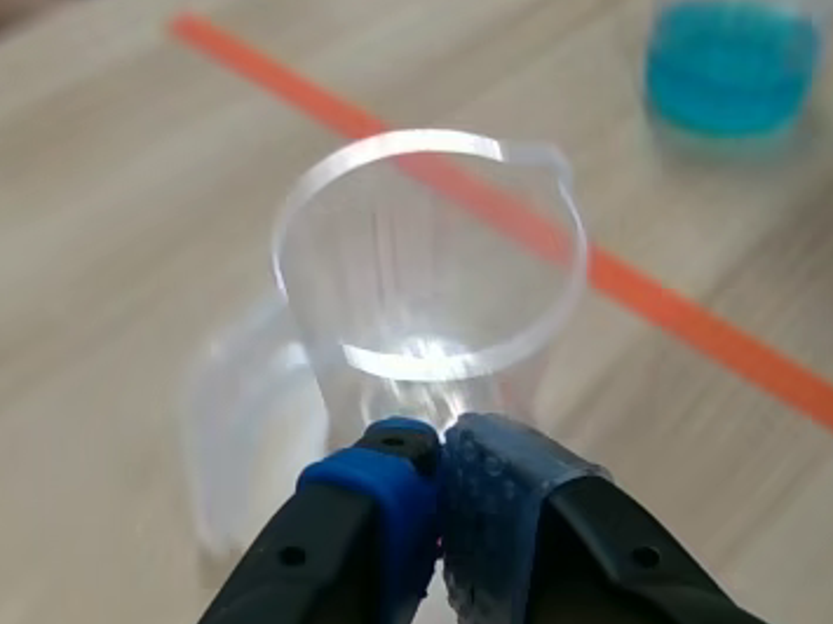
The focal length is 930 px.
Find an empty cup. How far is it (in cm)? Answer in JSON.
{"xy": [430, 287], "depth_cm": 34.0}
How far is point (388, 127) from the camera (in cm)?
45.2
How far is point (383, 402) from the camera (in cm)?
26.5
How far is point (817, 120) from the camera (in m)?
0.440
